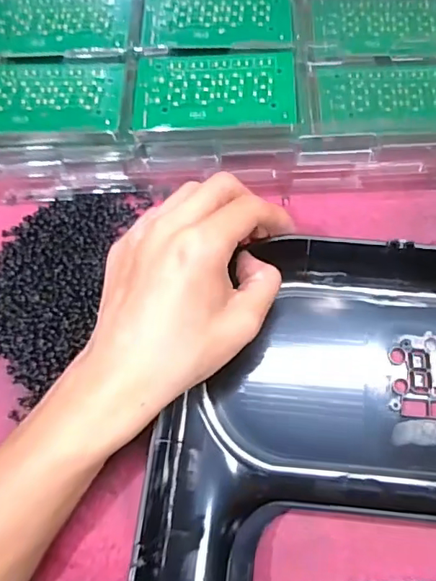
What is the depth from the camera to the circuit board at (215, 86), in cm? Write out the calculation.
Edges: (134, 95), (296, 88)
Actual span across the view: about 10.9 cm
Apparent span = sqrt((296 - 134)^2 + (95 - 88)^2) = 162 px
Focal length: about 530 px
Distance from the camera = focal length * actual span / apparent span = 530 * 10.9 / 162 = 35.7 cm
